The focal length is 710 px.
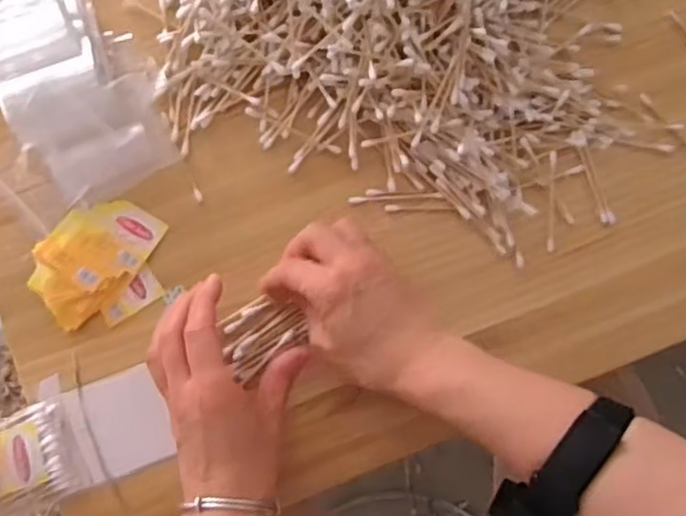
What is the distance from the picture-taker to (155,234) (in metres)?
0.465

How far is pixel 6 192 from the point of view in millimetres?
460

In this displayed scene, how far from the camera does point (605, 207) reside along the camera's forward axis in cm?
48.2

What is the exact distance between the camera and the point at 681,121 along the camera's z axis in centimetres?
49.4

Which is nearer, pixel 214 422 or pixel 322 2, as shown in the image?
pixel 214 422

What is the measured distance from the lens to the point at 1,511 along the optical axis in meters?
0.430

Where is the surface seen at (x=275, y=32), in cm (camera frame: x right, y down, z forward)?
(-4.6, -15.1, 47.2)

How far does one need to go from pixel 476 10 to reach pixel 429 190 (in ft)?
0.397

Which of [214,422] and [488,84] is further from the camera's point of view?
[488,84]

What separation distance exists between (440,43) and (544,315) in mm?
193

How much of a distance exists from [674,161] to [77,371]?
42.4cm

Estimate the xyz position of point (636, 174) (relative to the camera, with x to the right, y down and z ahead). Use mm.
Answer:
(200, -57, 488)

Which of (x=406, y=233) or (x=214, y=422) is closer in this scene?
(x=214, y=422)

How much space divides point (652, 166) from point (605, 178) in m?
0.034

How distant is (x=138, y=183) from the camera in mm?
469

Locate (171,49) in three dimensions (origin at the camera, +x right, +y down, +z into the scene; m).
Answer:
(-0.118, -0.143, 0.483)

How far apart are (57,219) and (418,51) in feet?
0.859

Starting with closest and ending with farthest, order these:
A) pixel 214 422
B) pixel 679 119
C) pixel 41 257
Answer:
pixel 214 422, pixel 41 257, pixel 679 119

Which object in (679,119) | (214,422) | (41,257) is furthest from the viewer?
(679,119)

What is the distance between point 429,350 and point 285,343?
103 mm

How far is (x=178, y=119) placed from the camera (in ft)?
1.577

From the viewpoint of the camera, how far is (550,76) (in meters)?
0.488

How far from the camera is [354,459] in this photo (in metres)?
0.445
